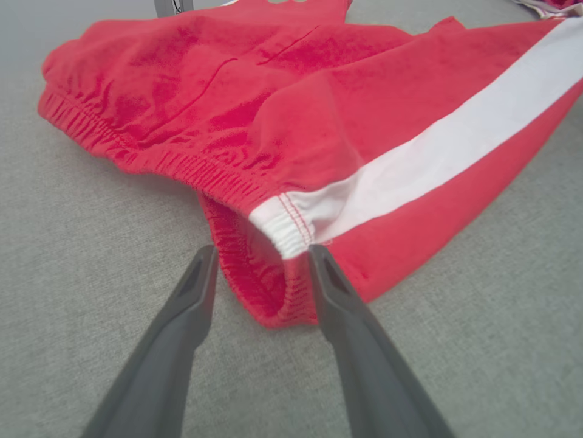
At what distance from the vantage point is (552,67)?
189 millimetres

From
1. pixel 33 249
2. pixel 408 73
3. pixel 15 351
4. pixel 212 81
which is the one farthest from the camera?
pixel 408 73

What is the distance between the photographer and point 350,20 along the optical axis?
0.30 metres

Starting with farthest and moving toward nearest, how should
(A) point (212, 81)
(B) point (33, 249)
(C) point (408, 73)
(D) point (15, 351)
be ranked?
(C) point (408, 73)
(A) point (212, 81)
(B) point (33, 249)
(D) point (15, 351)

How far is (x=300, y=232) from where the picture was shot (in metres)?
0.11

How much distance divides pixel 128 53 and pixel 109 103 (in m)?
0.03

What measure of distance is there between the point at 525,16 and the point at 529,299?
355 mm

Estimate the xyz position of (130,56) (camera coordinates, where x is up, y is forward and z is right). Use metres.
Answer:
(0.082, 0.142, -0.082)

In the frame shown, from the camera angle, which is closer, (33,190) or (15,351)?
(15,351)

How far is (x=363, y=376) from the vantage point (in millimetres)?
65

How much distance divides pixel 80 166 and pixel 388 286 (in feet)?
0.57

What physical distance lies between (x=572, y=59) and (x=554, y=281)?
0.14 metres

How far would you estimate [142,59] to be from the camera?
0.15m

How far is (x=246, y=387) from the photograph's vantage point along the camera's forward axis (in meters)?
0.11

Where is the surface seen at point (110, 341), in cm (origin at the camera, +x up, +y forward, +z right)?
(-4.8, 11.1, -7.0)

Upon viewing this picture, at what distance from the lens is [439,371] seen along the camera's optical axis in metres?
0.12

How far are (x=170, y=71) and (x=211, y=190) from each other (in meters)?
0.09

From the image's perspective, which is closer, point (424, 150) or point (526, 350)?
point (526, 350)

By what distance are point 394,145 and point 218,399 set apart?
0.15m

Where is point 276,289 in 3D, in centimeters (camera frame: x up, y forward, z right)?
(-2.9, 12.3, -0.6)

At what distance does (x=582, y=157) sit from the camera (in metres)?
0.20

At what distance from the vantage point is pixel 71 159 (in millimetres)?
164

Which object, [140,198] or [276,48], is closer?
[140,198]
